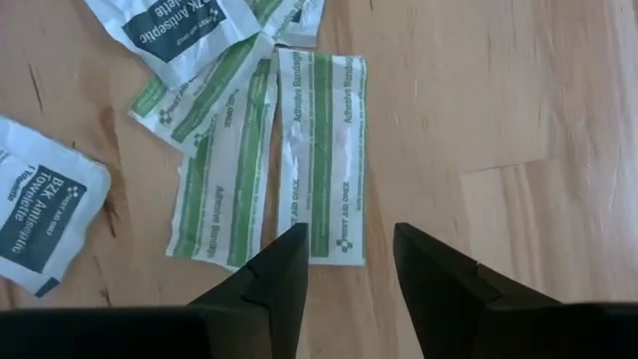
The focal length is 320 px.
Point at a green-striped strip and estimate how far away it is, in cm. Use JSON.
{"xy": [322, 161], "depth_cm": 12.7}
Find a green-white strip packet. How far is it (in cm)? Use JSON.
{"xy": [322, 185], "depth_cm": 12.6}
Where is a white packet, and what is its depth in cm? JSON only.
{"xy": [54, 182], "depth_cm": 12.1}
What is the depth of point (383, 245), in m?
0.129
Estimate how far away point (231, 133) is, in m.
0.124
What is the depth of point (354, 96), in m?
0.129
